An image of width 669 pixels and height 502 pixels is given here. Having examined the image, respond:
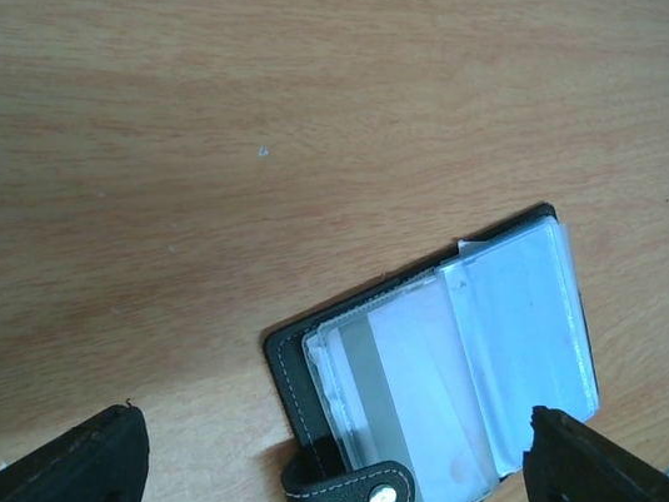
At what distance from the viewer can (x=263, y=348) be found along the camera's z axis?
16.0 centimetres

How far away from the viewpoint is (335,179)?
17.7 centimetres

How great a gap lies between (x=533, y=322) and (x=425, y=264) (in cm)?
5.7

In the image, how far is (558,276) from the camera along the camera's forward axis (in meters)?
0.218

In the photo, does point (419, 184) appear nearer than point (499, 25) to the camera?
Yes

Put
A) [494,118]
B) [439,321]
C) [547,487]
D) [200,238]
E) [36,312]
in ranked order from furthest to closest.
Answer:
[494,118] → [439,321] → [200,238] → [36,312] → [547,487]

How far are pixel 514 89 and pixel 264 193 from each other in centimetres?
13.6

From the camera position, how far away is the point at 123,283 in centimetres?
14.0

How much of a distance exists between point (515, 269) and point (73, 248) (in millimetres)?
166

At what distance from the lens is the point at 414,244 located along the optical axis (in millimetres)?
194

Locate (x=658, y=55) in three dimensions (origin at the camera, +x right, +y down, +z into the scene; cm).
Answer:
(19.3, -11.6, 29.3)

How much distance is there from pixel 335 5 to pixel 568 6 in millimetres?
142

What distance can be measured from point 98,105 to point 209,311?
2.65 inches

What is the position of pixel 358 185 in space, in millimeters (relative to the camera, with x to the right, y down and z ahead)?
(9, -24, 181)

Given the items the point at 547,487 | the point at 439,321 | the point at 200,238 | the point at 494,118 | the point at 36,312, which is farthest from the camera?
the point at 494,118

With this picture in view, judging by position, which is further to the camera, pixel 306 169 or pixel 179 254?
pixel 306 169

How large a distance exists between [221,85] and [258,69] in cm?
1.5

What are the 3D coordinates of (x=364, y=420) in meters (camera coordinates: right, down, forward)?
(0.010, 0.059, 0.170)

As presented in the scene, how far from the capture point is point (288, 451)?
0.163 meters

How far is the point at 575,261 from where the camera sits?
0.808 feet

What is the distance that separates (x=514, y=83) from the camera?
22.7 centimetres

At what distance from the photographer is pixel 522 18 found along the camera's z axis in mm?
231

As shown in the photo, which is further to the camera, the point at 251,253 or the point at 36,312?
the point at 251,253
